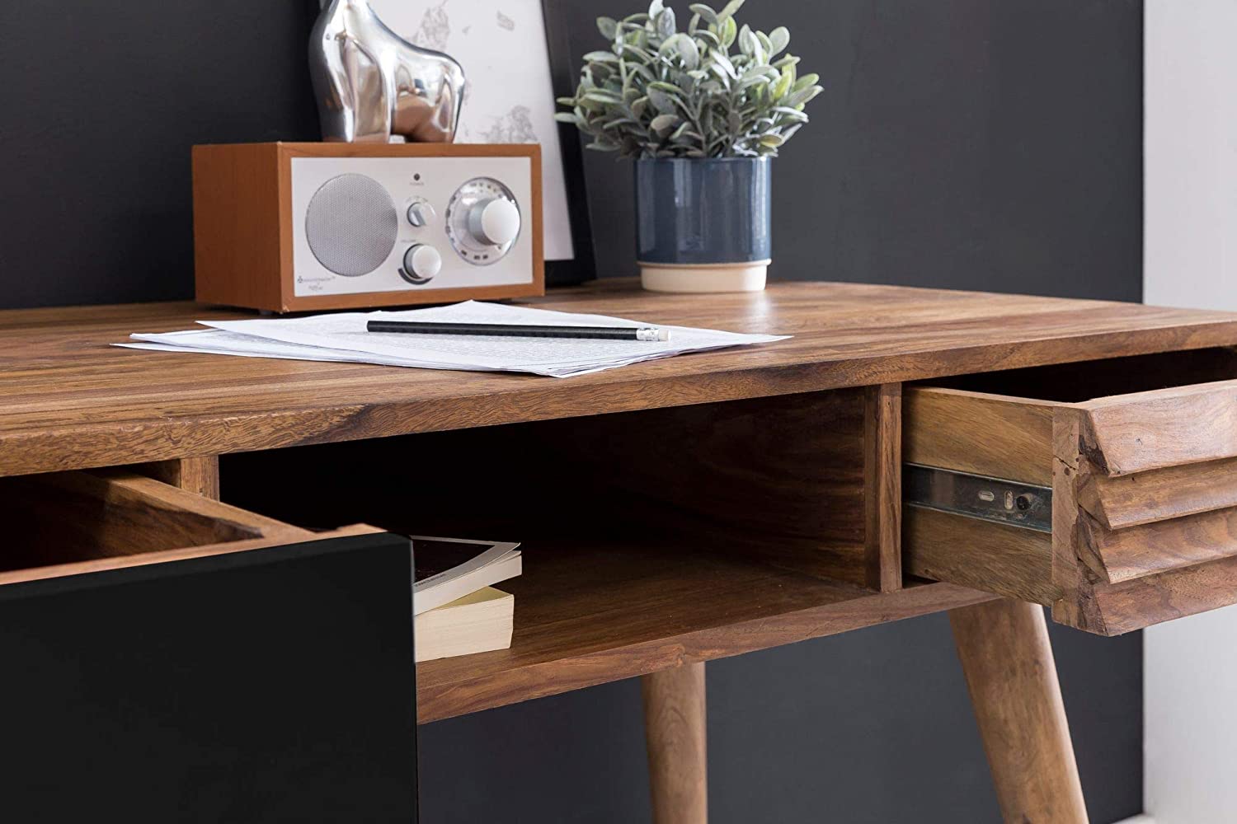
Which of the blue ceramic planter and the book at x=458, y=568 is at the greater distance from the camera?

The blue ceramic planter.

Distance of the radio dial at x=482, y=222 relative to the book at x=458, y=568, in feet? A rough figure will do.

1 foot.

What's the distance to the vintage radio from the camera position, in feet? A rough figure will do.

5 feet.

